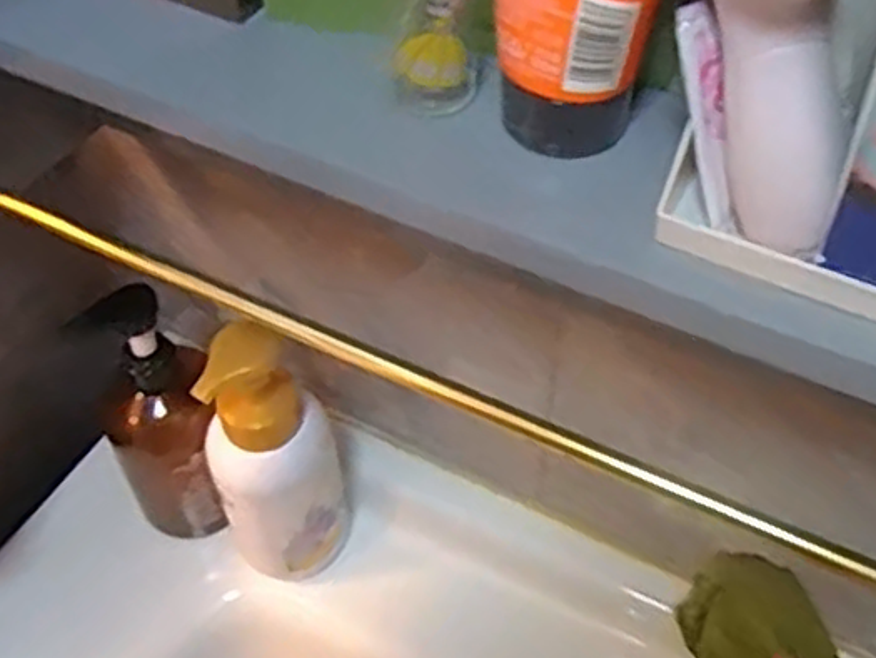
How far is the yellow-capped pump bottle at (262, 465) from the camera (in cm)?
59.3
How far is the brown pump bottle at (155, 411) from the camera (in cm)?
60.4
